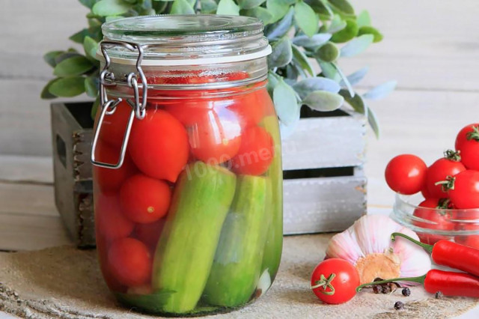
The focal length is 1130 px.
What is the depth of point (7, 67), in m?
1.048
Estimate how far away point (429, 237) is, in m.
0.766
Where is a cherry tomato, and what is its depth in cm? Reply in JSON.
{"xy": [159, 145], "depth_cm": 64.1}
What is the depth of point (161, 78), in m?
0.645
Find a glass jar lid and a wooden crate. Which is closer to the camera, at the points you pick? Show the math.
Glass jar lid: at (186, 40), depth ≈ 63.5 cm
Wooden crate: at (304, 172), depth ≈ 86.1 cm
Compare the depths: 63.5 < 86.1
Closer: glass jar lid
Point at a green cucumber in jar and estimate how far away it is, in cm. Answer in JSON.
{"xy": [274, 204], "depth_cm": 69.0}
